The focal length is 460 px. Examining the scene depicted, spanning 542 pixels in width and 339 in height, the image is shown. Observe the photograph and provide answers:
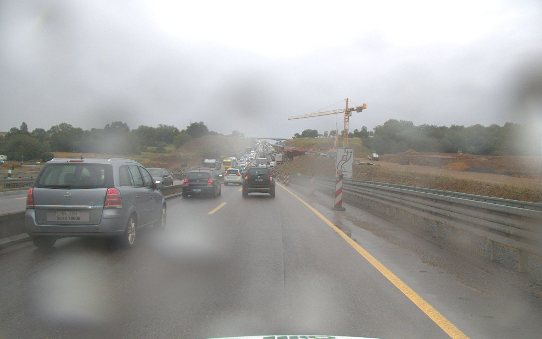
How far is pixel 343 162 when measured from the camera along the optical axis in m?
31.5

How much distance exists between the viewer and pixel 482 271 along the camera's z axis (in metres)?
7.18

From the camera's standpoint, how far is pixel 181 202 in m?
20.3

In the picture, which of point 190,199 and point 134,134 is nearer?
point 134,134

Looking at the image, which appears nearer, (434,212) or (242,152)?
(434,212)

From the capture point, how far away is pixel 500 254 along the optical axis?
9.00m

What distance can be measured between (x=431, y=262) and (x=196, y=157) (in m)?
16.2

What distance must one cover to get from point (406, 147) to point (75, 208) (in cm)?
2654

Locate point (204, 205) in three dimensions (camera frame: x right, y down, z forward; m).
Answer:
(-2.95, 1.53, 18.96)

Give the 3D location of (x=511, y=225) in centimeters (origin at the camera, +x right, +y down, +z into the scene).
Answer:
(396, 93, 763)

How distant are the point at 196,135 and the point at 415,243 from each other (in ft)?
48.4

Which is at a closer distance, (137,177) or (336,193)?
(137,177)

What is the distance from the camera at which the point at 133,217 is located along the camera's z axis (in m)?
7.41

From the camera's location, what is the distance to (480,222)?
878 cm

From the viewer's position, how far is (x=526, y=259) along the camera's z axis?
735 centimetres

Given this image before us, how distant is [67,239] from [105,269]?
2.46 feet

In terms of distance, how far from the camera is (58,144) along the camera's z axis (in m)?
7.19

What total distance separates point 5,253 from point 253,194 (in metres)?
17.1

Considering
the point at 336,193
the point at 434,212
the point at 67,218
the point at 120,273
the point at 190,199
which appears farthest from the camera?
the point at 190,199

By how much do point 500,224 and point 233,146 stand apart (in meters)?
17.3

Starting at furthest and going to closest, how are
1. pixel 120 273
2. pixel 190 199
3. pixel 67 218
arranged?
1. pixel 190 199
2. pixel 67 218
3. pixel 120 273

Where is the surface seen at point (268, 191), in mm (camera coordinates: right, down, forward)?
(-375, 1265, 24229)

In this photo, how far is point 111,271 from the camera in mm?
7216
